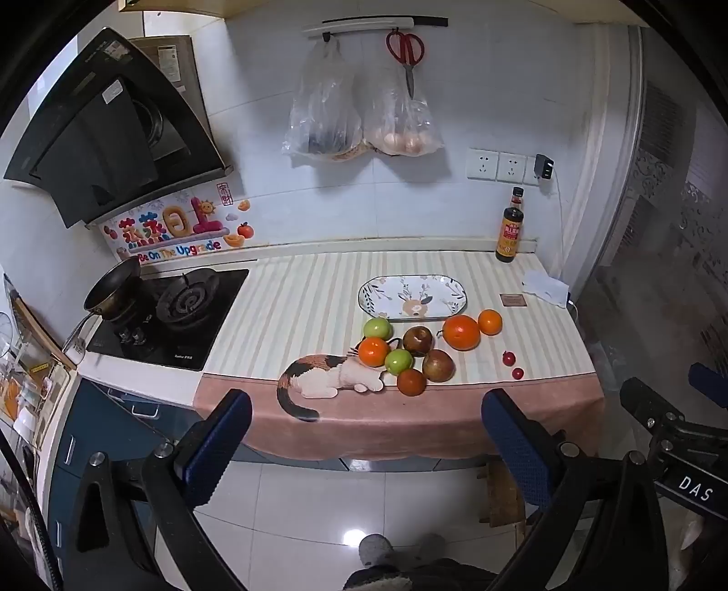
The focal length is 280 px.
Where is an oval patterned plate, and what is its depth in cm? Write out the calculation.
Pixel: (412, 298)
Opposite edges: (358, 300), (466, 295)
Span in the image = √((466 − 358)² + (300 − 295)²) = 108 px
True span ≈ 28.0 cm
Depth = focal length × true span / span in the image = 280 × 28.0 / 108 = 72.6 cm
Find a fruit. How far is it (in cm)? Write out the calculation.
Pixel: (410, 348)
Opposite edges: (410, 352), (426, 327)
Span in the image = √((426 − 410)² + (352 − 327)²) = 30 px
True span ≈ 6.2 cm
Depth = focal length × true span / span in the image = 280 × 6.2 / 30 = 57.9 cm
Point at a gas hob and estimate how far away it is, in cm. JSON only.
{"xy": [182, 309], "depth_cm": 73.3}
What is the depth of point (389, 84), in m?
0.467
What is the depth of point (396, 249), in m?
0.876
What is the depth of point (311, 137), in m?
0.531
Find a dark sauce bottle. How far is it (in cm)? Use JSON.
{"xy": [511, 227], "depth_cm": 72.0}
